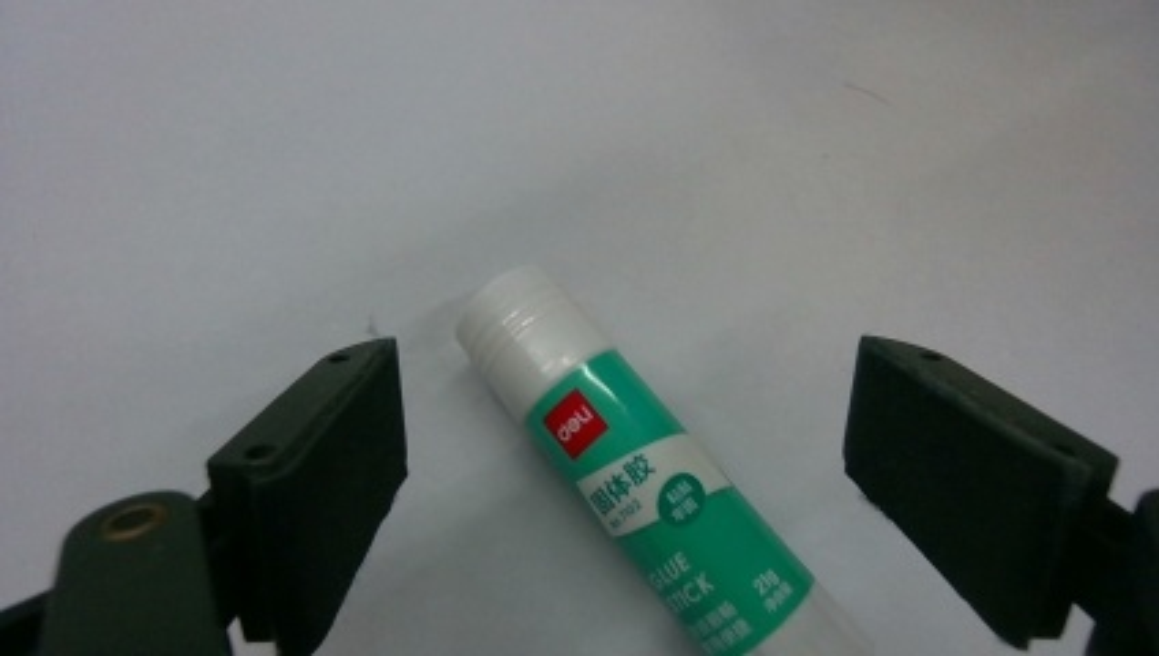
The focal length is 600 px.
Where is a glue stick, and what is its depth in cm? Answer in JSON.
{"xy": [747, 599], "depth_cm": 10.1}
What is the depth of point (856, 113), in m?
0.181
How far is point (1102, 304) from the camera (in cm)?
15.5
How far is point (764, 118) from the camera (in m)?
0.179
